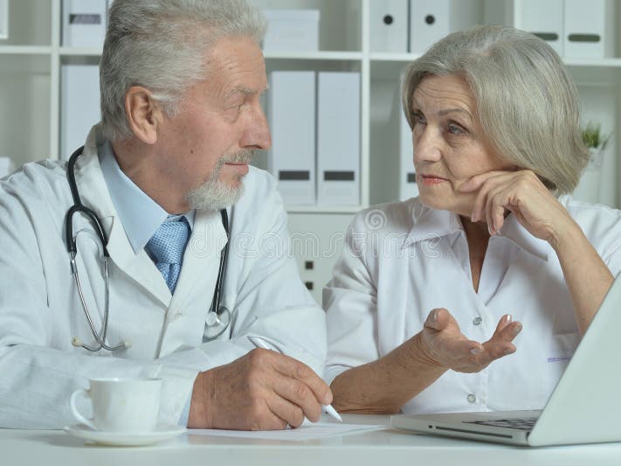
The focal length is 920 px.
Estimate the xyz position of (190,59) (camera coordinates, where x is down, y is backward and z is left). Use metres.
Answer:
(-0.28, -1.50, 0.20)

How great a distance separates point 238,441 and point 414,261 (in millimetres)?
756

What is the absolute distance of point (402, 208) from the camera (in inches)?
70.4

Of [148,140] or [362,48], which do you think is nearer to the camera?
[148,140]

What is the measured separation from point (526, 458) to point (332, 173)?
1713 millimetres

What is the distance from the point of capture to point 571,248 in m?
1.50

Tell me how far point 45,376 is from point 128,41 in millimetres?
598

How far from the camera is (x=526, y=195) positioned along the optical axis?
5.04 ft

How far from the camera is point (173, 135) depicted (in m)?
1.53

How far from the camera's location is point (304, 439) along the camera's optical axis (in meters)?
1.03

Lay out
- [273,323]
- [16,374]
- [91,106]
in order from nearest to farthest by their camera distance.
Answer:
[16,374]
[273,323]
[91,106]

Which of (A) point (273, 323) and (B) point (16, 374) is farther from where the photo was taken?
(A) point (273, 323)

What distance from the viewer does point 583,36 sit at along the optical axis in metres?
2.69

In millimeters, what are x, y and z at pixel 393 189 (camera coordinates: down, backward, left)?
(-128, -2685, -244)

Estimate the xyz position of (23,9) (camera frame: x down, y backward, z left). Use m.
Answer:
(-0.69, -2.82, 0.88)

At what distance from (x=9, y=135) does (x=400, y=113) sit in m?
1.20

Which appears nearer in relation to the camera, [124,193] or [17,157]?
[124,193]

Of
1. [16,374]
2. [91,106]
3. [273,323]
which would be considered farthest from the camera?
[91,106]

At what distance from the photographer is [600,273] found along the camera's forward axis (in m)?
1.48

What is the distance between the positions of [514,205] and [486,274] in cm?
16

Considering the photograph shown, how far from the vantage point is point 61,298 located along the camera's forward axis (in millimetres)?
1437

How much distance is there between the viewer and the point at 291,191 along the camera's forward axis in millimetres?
2544

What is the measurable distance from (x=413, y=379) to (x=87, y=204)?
1.95 feet
